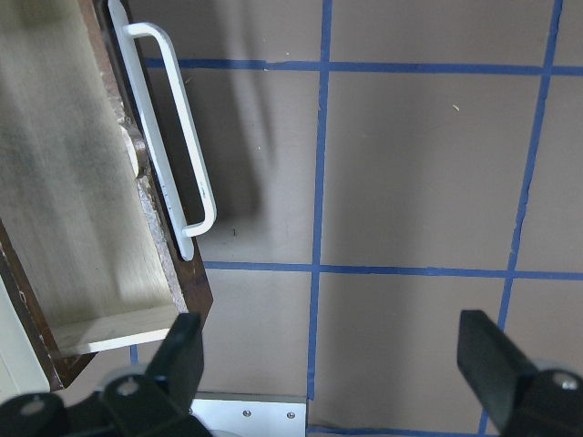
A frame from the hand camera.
For the TCP to aim directly at the white handle at x=126, y=32, the required in-plane correction is 5.7 in left and 5.6 in up.
The forward offset of the white handle at x=126, y=32 from the gripper's fingertips along the approach axis is 7.5 in.
